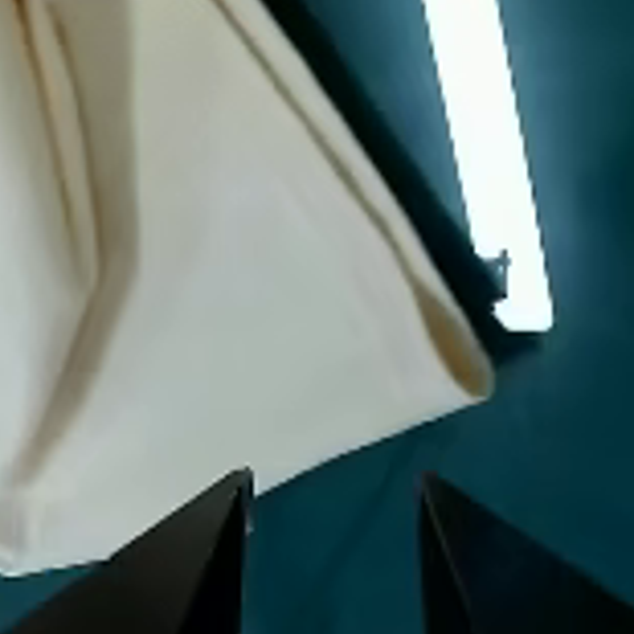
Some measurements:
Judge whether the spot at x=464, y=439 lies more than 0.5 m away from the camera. no
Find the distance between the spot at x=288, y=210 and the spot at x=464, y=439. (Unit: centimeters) 8.1 cm
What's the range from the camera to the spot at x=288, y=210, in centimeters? 24.8 cm
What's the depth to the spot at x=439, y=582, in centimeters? 14.2 cm
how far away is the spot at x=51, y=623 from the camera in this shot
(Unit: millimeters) 107 mm
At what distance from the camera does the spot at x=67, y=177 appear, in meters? 0.266 m
